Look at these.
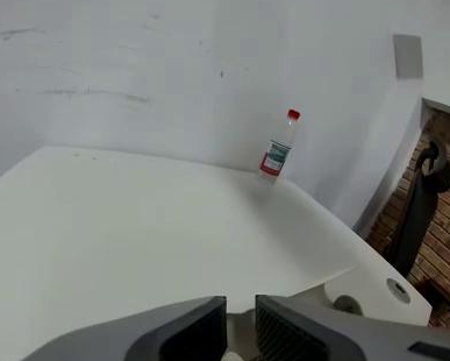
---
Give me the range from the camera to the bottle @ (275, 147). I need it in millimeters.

494 mm

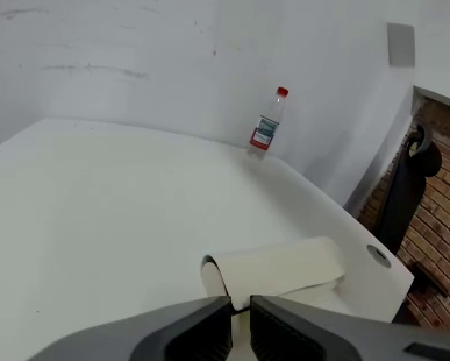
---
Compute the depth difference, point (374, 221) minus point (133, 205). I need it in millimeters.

249 mm

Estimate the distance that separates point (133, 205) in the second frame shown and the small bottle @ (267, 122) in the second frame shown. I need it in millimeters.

446 mm

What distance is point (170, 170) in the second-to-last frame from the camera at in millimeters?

430 mm

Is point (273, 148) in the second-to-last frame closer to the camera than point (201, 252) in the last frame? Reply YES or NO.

NO

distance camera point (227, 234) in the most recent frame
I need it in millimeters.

215 mm

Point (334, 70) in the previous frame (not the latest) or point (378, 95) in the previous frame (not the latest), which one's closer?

Point (334, 70) in the previous frame (not the latest)

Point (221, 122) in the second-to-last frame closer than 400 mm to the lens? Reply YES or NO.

NO

